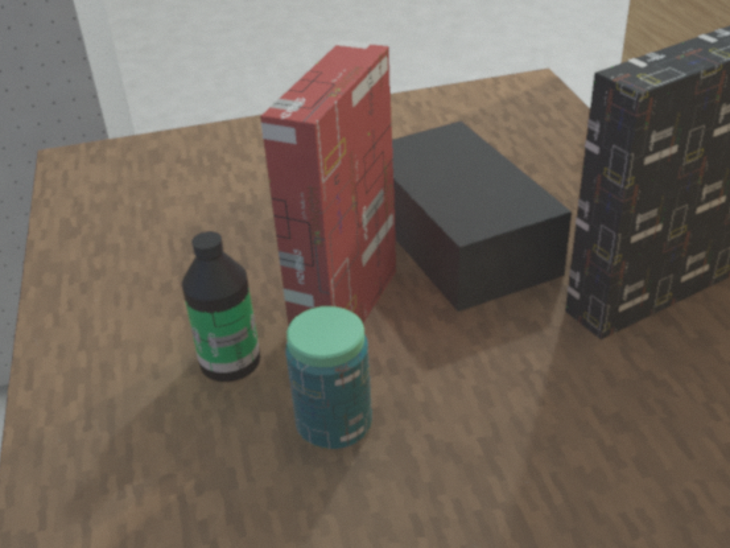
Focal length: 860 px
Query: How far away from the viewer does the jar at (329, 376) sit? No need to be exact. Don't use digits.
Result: Seventy-eight centimetres
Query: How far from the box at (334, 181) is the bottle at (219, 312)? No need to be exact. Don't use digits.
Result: Eighteen centimetres
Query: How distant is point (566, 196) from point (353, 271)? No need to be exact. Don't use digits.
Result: Forty centimetres
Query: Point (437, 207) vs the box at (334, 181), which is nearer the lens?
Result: The box at (334, 181)
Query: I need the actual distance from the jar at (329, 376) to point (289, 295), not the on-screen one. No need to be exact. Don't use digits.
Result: Fifteen centimetres
